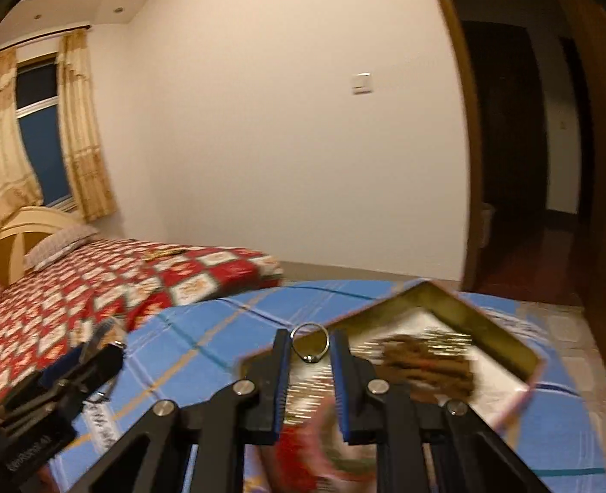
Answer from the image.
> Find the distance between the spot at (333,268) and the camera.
151.6 cm.
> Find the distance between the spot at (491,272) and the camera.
132.3 cm.
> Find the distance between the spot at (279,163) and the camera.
139.2 cm.
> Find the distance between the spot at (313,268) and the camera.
158.3 cm.
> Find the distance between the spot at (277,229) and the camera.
159.4 cm.
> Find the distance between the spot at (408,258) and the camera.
126.3 cm.
